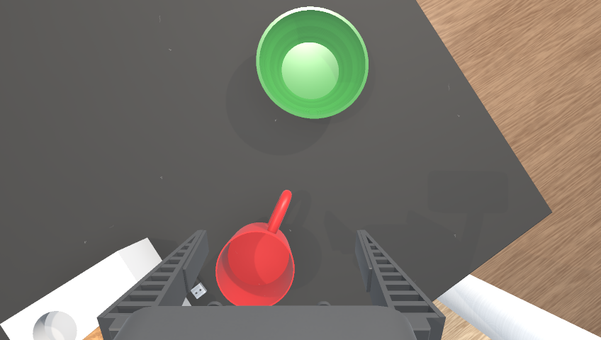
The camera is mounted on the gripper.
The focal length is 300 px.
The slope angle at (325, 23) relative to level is 46°.
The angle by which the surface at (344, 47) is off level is 43°.
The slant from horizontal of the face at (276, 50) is 42°.
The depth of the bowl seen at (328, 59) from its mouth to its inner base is 0.024 metres.
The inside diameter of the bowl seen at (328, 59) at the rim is 0.112 metres.
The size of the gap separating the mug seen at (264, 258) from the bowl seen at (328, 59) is 0.076 metres.
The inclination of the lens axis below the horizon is 85°.
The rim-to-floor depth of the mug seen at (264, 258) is 0.057 metres.
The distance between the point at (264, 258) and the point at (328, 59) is 0.233 metres.
